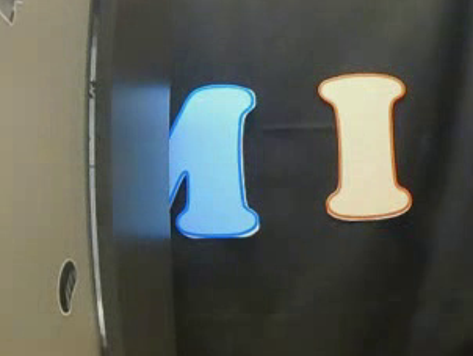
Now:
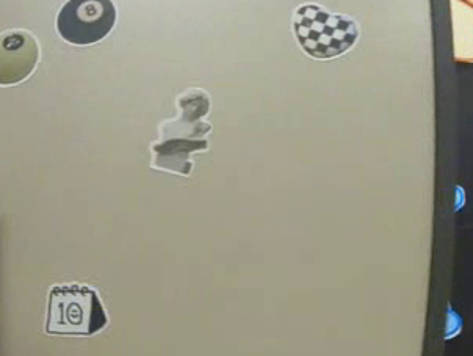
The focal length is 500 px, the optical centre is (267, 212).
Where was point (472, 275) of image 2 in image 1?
[267, 174]
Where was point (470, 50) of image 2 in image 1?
out of view
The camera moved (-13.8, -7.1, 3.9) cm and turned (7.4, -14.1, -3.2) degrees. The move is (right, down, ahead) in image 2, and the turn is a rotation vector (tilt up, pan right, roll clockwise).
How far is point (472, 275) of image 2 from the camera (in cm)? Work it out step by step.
Match in image 1: (267, 174)
Lens distortion: too large to triangulate
Depth by eye ≈ 78.6 cm
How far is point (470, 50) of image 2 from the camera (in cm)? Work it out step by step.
Match in image 1: out of view, so can't triangulate
Depth by eye ≈ 83.4 cm
